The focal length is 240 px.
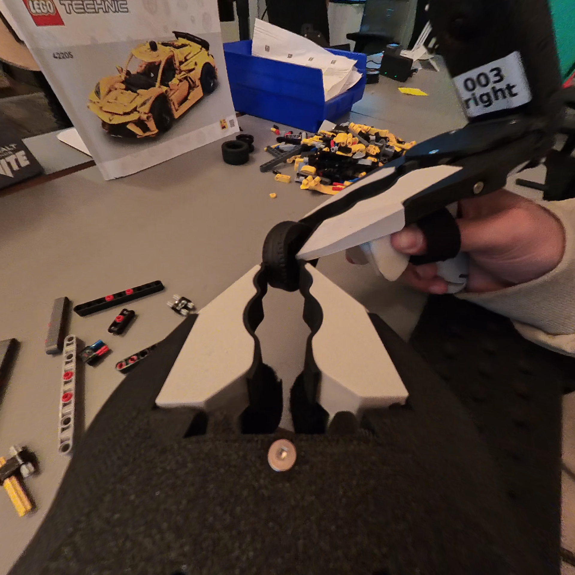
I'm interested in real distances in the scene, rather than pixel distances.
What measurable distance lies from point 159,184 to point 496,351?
43.2cm

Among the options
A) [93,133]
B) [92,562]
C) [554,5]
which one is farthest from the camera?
[554,5]

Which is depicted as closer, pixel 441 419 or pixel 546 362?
pixel 441 419

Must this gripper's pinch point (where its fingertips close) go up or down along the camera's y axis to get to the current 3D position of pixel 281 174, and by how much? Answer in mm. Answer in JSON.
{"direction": "up", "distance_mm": 167}

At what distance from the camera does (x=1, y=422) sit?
0.160 meters

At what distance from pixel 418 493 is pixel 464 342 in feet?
0.606

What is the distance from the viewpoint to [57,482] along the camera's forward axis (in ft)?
0.467

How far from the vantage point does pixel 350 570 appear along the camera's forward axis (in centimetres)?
3.7

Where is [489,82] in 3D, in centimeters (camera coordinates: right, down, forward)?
(12.1, -12.3, 14.5)

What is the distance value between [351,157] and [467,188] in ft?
0.925

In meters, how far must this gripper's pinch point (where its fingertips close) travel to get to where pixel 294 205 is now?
0.205

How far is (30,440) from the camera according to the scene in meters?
0.155

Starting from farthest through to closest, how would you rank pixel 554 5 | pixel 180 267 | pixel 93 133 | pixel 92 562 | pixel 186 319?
pixel 554 5
pixel 93 133
pixel 180 267
pixel 186 319
pixel 92 562

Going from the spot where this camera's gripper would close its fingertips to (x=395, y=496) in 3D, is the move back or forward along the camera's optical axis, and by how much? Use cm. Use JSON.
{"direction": "back", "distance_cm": 10.9}

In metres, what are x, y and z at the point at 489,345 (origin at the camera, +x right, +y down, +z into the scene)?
(0.157, 0.045, 0.188)

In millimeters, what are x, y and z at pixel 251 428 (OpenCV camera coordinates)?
(-25, 96, 164)

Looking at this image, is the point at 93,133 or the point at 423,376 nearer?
the point at 423,376

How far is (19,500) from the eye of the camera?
133mm

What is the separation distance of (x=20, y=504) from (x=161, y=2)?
51.9 cm

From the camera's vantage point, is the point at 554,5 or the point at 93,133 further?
the point at 554,5

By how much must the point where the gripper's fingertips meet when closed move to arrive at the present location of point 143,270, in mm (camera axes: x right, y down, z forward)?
(-148, -3, 95)

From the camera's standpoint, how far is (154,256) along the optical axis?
0.261 meters

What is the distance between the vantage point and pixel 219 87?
16.69 inches

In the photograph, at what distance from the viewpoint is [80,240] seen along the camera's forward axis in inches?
10.64

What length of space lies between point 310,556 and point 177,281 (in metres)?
0.237

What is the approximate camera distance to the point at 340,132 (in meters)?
0.399
